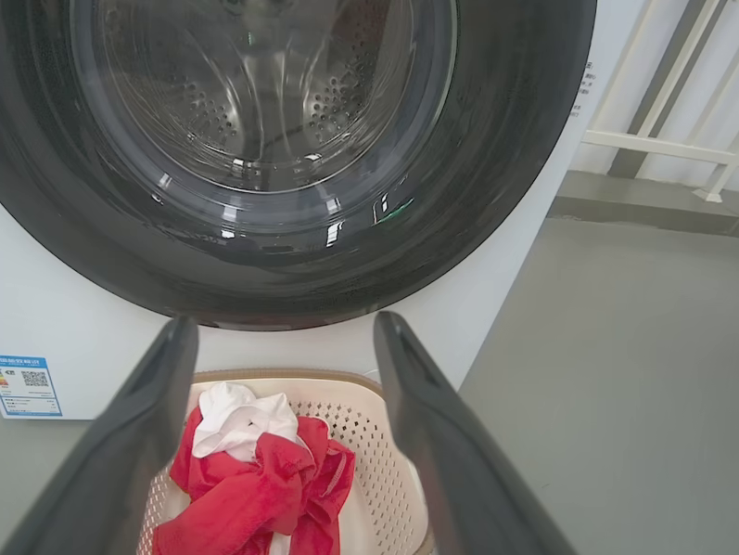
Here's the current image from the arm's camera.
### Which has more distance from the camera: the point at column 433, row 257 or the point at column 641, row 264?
The point at column 641, row 264

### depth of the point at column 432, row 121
About 16.4 in

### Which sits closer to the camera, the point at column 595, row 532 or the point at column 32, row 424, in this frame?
The point at column 32, row 424

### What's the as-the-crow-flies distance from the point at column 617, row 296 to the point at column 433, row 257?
About 35.9 in

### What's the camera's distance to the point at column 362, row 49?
About 15.5 in

